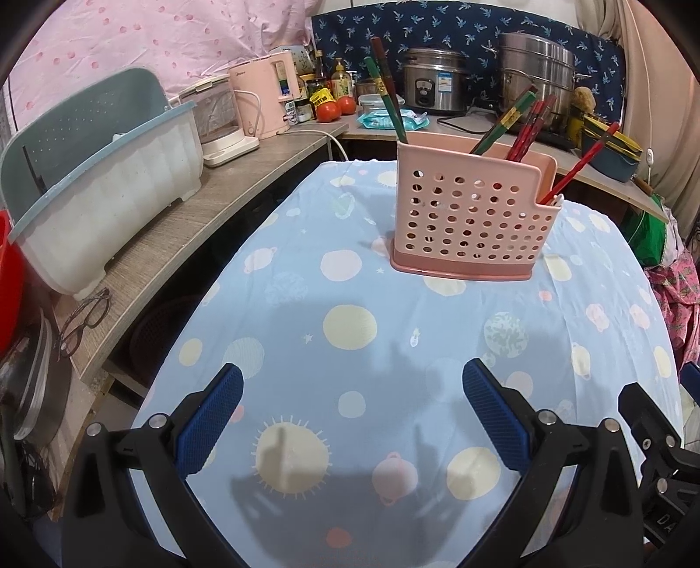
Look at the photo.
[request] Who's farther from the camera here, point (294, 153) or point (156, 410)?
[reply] point (294, 153)
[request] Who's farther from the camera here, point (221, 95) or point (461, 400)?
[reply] point (221, 95)
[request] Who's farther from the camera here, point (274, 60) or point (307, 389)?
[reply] point (274, 60)
